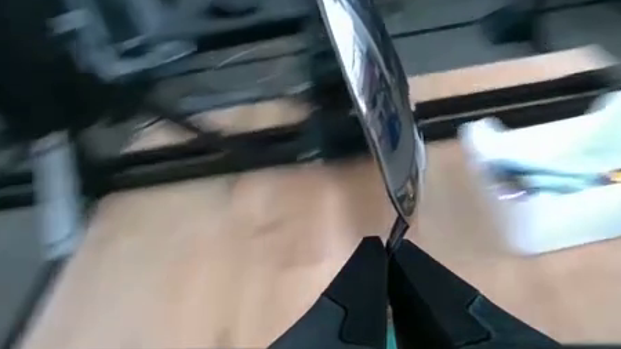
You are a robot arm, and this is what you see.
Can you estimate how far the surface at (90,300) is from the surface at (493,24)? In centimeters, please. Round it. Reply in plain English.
Straight-line distance, the surface at (493,24) to the surface at (90,300): 264 cm.
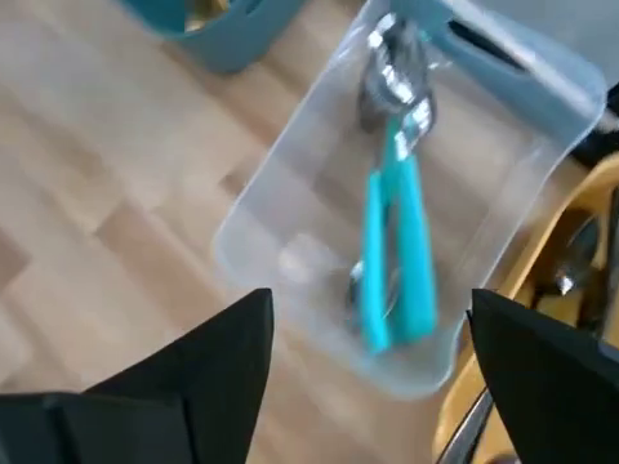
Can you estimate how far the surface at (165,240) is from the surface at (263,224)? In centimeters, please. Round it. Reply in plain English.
Straight-line distance, the surface at (263,224) to the surface at (165,240): 7 cm.
